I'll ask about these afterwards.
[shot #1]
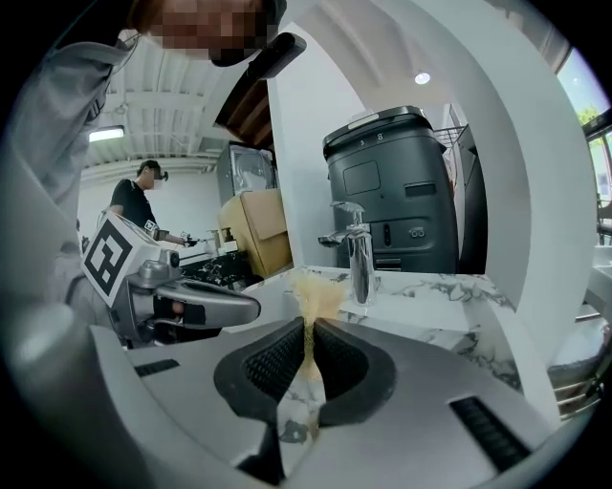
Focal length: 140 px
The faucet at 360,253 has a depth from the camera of 0.246 m.
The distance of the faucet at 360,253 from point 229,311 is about 0.215 m.
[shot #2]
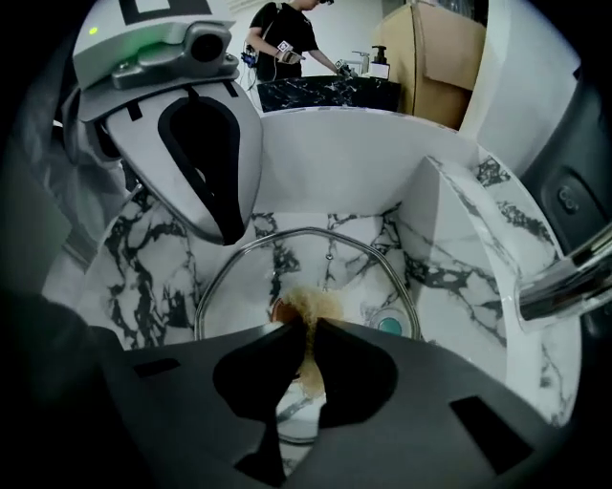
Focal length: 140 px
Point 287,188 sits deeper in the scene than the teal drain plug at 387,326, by 0.064 m.
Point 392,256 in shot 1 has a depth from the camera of 0.574 m.
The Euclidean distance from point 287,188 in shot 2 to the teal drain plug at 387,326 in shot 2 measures 0.265 m.
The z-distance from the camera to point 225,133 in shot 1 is 2.129 m.
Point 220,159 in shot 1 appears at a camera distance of 1.729 m.
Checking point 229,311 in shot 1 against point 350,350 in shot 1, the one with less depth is point 350,350 in shot 1.
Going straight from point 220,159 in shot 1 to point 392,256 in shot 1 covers 2.405 m.
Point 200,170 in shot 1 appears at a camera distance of 2.961 m.
